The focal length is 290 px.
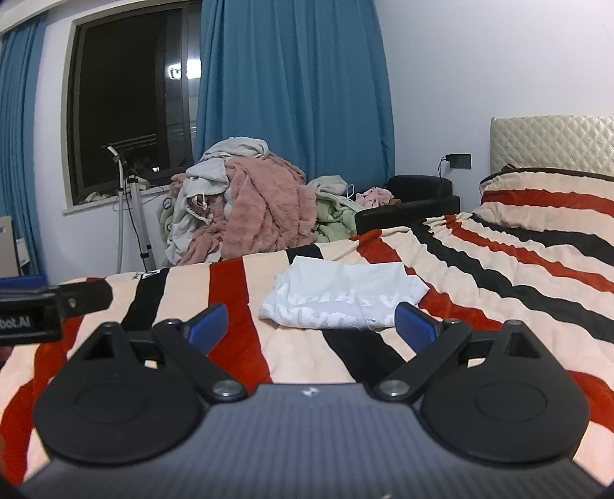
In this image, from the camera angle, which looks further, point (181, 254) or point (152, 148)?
point (152, 148)

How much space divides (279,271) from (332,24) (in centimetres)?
196.6

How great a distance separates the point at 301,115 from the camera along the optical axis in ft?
5.861

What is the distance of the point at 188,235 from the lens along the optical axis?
1281 millimetres

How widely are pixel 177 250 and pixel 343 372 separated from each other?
45.01 inches

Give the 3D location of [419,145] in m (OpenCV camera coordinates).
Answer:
(0.733, -0.633, 1.793)

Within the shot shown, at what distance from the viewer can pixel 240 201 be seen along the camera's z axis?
3.950ft

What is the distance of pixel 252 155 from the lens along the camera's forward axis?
1387mm

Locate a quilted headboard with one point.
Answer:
(553, 142)

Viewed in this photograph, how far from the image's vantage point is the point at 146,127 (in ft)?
5.218

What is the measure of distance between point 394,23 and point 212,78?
54.68 inches

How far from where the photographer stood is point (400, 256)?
70.3cm

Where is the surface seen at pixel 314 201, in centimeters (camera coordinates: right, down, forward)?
(1.0, -17.7, 139.2)

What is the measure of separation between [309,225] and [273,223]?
183mm

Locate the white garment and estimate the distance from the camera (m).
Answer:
(342, 296), 0.512 m

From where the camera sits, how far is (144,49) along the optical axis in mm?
1424

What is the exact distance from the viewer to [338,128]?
188.9cm

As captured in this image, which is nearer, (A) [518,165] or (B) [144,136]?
(A) [518,165]
